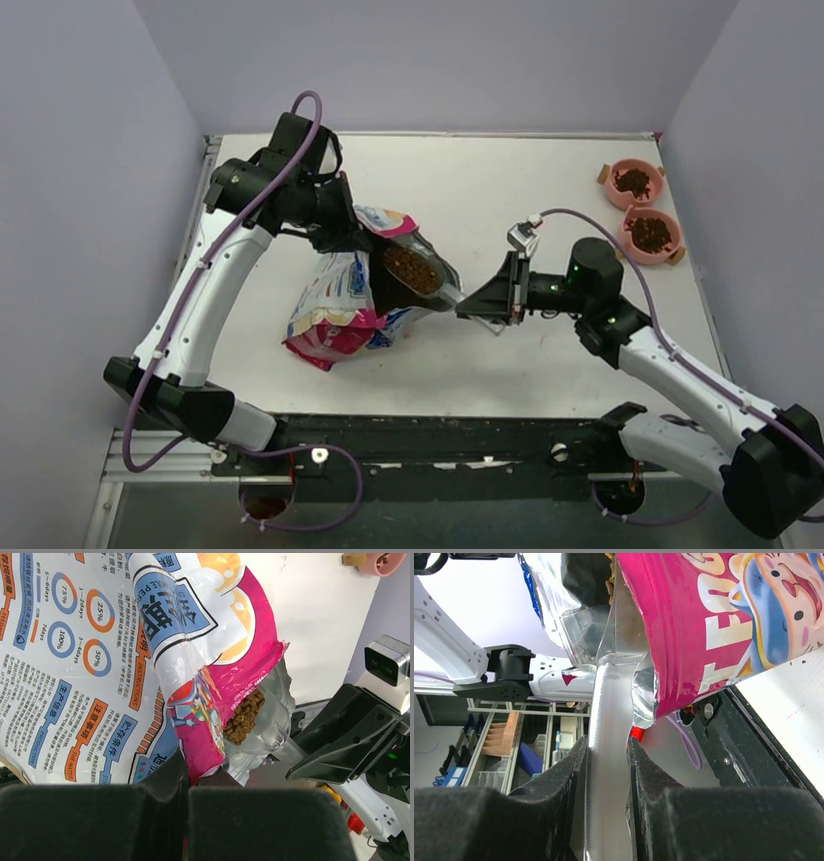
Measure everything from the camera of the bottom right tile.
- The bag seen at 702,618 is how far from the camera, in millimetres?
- roughly 111 millimetres
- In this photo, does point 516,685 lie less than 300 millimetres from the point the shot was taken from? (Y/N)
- N
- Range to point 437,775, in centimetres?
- roughly 222.1 centimetres
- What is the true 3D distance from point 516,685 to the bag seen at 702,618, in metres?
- roughly 0.385 metres
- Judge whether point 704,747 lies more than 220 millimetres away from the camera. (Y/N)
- Y
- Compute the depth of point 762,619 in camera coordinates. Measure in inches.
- roughly 4.9 inches
